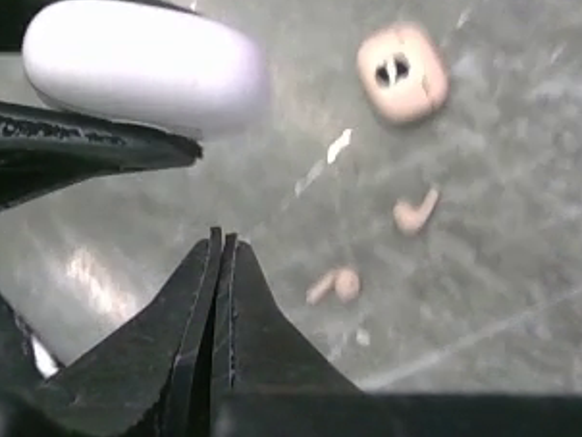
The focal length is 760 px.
how far away is point (193, 347) from point (384, 376)
Answer in cm.
=> 35.3 centimeters
how far away is point (392, 332) from point (559, 285)
Answer in cm.
=> 9.6 centimeters
how far away is point (417, 247) from point (376, 385)
Answer in cm.
=> 8.1 centimeters
